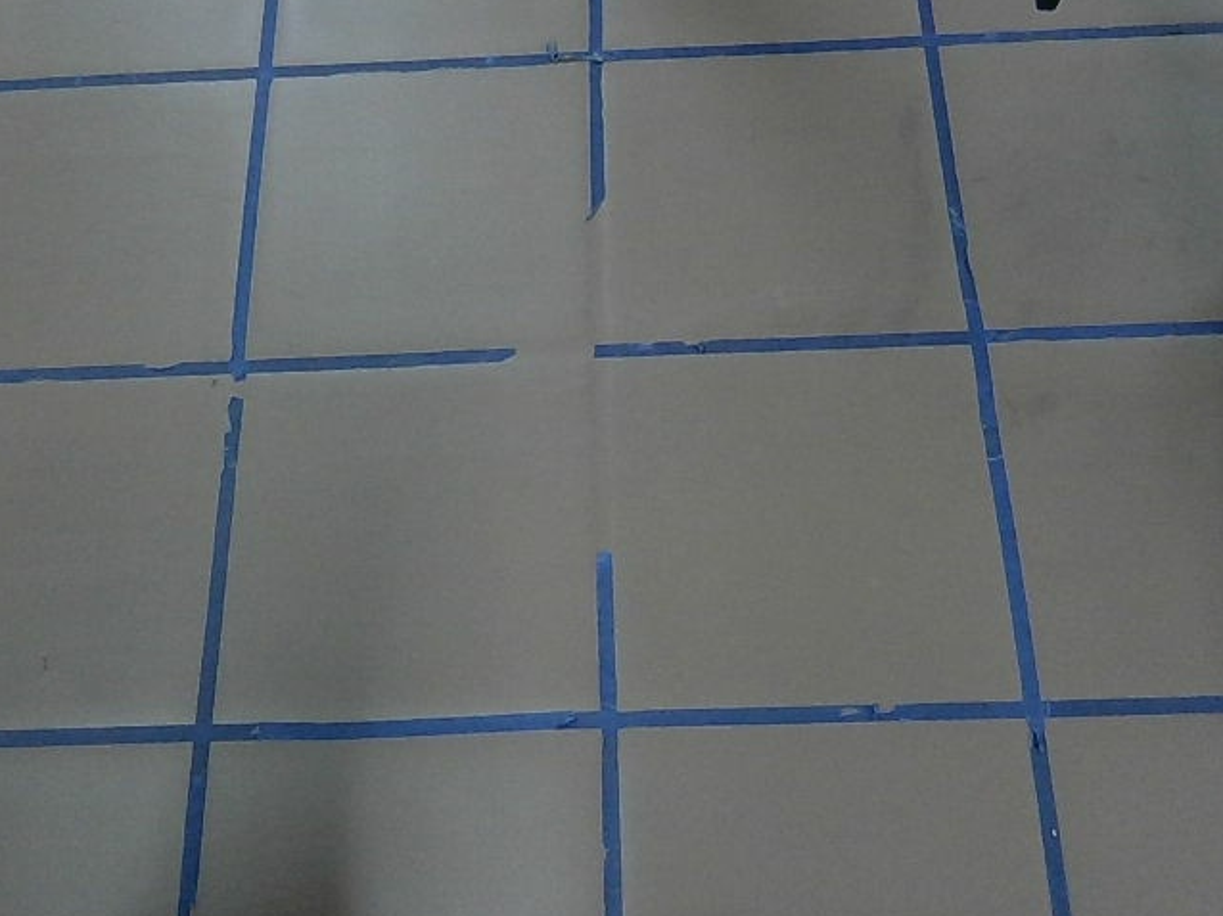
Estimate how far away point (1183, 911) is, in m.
0.73
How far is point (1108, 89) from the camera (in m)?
0.94
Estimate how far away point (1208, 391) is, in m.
0.85
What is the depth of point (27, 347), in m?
0.91
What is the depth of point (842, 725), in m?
0.78
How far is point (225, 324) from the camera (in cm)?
90.6
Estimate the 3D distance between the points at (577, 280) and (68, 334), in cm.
34.9
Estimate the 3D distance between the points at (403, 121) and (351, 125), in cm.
3.8
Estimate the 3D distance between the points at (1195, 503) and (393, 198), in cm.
56.1
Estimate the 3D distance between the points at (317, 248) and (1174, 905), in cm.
66.2
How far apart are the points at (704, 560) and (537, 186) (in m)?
0.29
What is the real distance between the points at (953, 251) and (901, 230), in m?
0.04
